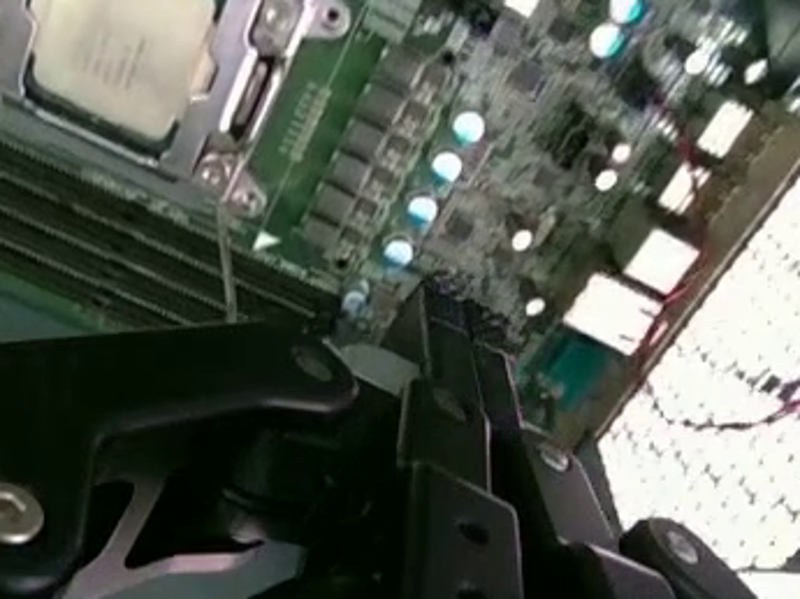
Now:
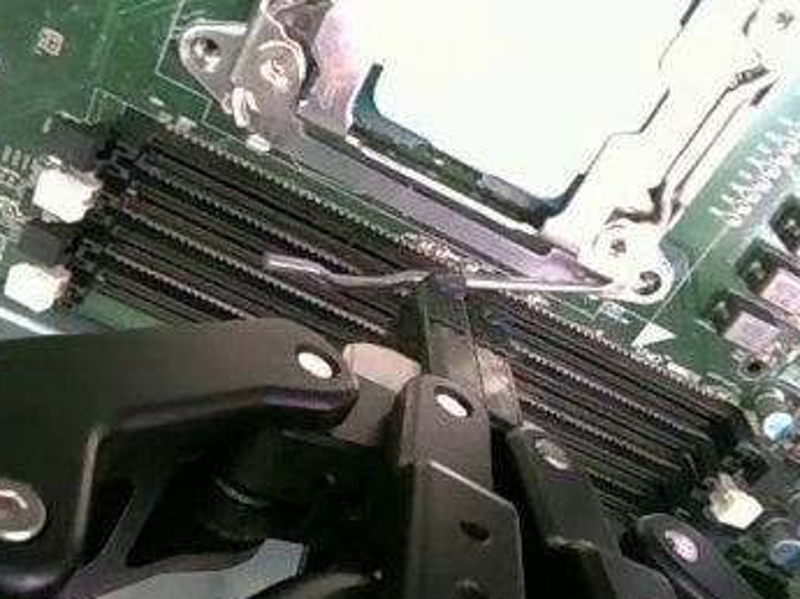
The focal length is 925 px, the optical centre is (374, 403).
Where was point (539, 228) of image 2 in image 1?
[157, 161]
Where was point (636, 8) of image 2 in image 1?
[184, 12]
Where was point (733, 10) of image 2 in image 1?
[247, 12]
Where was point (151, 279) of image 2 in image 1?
out of view
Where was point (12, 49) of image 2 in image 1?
out of view
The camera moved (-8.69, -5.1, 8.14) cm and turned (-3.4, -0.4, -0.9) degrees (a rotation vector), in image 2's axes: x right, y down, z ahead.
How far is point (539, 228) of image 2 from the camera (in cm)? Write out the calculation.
Match in image 1: (157, 161)
Lens distortion: small
Without the rotation = (157, 161) rotated by (3.4, 0.4, 0.9) degrees = (164, 98)
Shift in x = 164 − 539 = -375 px
Pixels from centre = 164 − 374 = -210 px
Depth = (focal length × move right − pixels from centre × move ahead) ÷ shift = (925 × (-8.69) − (-210) × 8.14) ÷ (-375) = (-8038.25 − (-1709.4)) ÷ (-375) = -6328.85 ÷ (-375) = 16.9 cm
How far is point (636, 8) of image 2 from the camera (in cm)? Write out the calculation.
Match in image 1: (184, 12)
Lens distortion: small
Without the rotation = (184, 12) rotated by (3.4, 0.4, 0.9) degrees = (192, -57)
Shift in x = 192 − 636 = -444 px
Pixels from centre = 192 − 374 = -182 px
Depth = (focal length × move right − pixels from centre × move ahead) ÷ shift = (925 × (-8.69) − (-182) × 8.14) ÷ (-444) = (-8038.25 − (-1481.48)) ÷ (-444) = -6556.77 ÷ (-444) = 14.8 cm
